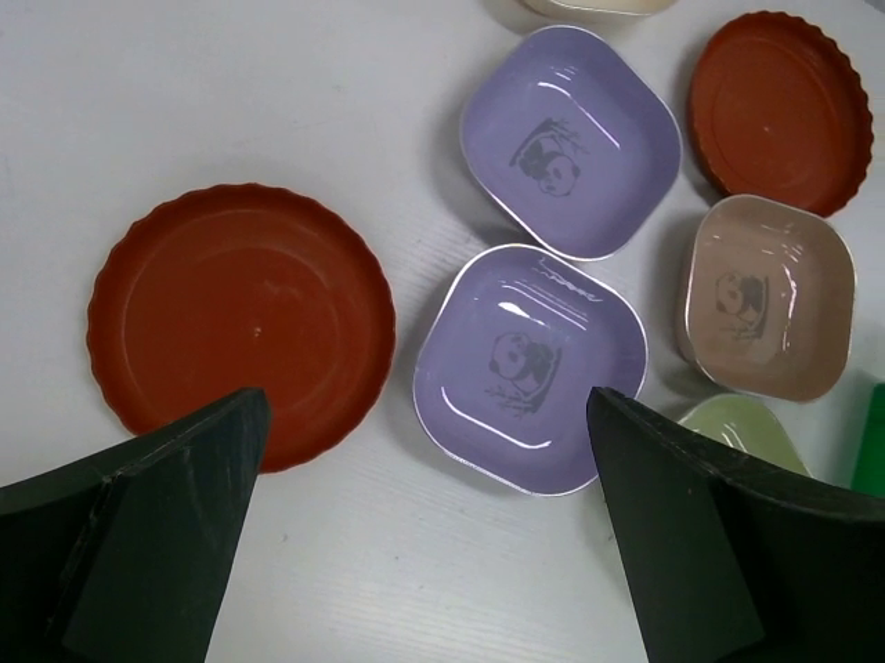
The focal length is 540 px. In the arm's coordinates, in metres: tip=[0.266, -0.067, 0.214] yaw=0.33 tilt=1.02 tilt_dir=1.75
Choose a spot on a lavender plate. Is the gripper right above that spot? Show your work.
Lavender plate: pixel (530, 332)
Spot straight below the gripper: (364, 400)
Gap right in the image ~ 0.114 m
Gap up in the image ~ 0.046 m
Image right, in the arm's axes = (cos(yaw), sin(yaw)) = (cos(0.33), sin(0.33)) = (0.946, 0.324)
Image up, in the arm's axes = (-sin(yaw), cos(yaw)) = (-0.324, 0.946)
Move = gap right * image right + gap up * image up = 0.114 * (0.946, 0.324) + 0.046 * (-0.324, 0.946) = (0.093, 0.080) m
New position = tip + move = (0.266, -0.067) + (0.093, 0.080) = (0.359, 0.013) m
Length of the move = sqrt(0.093**2 + 0.080**2) = 0.123 m
Lined up (within 0.02 m)? 0.123 >= 0.02, so no
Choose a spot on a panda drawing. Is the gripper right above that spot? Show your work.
Panda drawing: pixel (527, 365)
Spot straight below the gripper: (364, 400)
Gap right in the image ~ 0.112 m
Gap up in the image ~ 0.024 m
Image right, in the arm's axes = (cos(yaw), sin(yaw)) = (cos(0.33), sin(0.33)) = (0.946, 0.324)
Image up, in the arm's axes = (-sin(yaw), cos(yaw)) = (-0.324, 0.946)
Move = gap right * image right + gap up * image up = 0.112 * (0.946, 0.324) + 0.024 * (-0.324, 0.946) = (0.098, 0.059) m
New position = tip + move = (0.266, -0.067) + (0.098, 0.059) = (0.364, -0.008) m
Length of the move = sqrt(0.098**2 + 0.059**2) = 0.114 m
Lined up (within 0.02 m)? 0.114 >= 0.02, so no
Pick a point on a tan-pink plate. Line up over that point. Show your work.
Tan-pink plate: pixel (766, 307)
Spot straight below the gripper: (364, 400)
Gap right in the image ~ 0.314 m
Gap up in the image ~ 0.070 m
Image right, in the arm's axes = (cos(yaw), sin(yaw)) = (cos(0.33), sin(0.33)) = (0.946, 0.324)
Image up, in the arm's axes = (-sin(yaw), cos(yaw)) = (-0.324, 0.946)
Move = gap right * image right + gap up * image up = 0.314 * (0.946, 0.324) + 0.070 * (-0.324, 0.946) = (0.274, 0.168) m
New position = tip + move = (0.266, -0.067) + (0.274, 0.168) = (0.540, 0.101) m
Length of the move = sqrt(0.274**2 + 0.168**2) = 0.321 m
Lined up before moving (within 0.02 m)? 0.321 >= 0.02, so no
